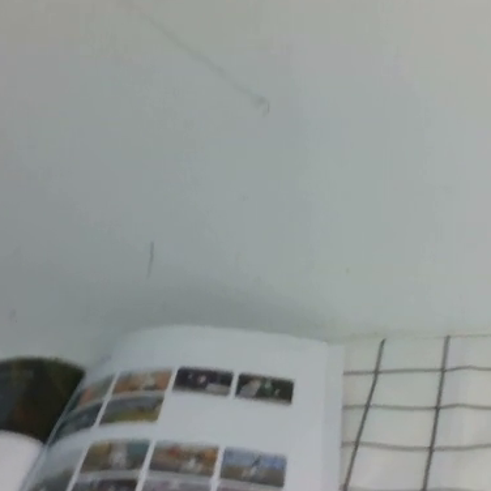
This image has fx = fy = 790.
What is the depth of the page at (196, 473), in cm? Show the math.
True size ≈ 18.7 cm
Edges: (35, 473), (337, 473)
Apparent size = 337 - 35 = 302 px
Depth = focal length · true size / apparent size = 790 · 18.7 / 302 = 48.9 cm
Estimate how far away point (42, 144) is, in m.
0.572
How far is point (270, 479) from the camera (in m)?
0.475
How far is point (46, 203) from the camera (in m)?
0.600
